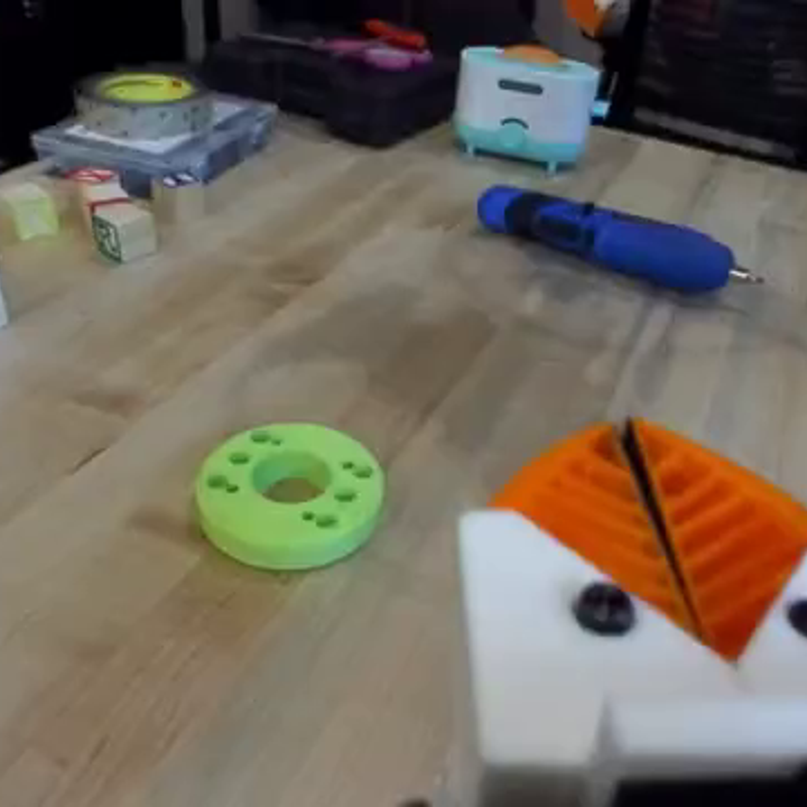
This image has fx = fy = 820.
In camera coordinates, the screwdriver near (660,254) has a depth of 60.6 cm.
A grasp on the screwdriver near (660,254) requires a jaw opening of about 4.4 cm.
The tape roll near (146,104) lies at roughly 68.1 cm from the camera.
